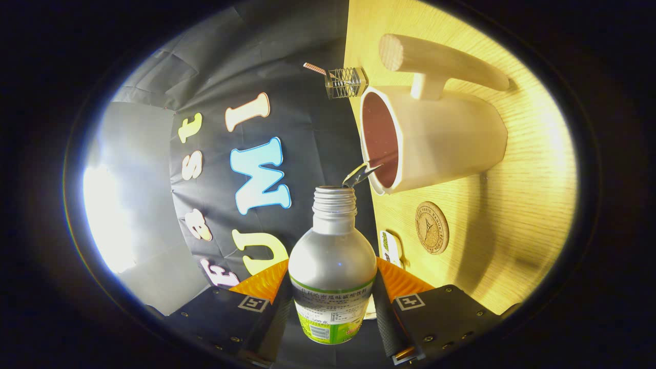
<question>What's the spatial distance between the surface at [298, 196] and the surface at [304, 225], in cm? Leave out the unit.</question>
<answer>14.9</answer>
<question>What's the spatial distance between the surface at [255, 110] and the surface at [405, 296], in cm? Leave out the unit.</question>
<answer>89.4</answer>
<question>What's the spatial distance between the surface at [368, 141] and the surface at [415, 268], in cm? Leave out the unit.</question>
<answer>29.7</answer>
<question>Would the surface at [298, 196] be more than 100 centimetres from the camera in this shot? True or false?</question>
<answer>False.</answer>
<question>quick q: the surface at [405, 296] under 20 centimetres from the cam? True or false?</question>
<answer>True.</answer>
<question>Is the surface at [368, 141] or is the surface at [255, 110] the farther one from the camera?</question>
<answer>surface at [255, 110]</answer>
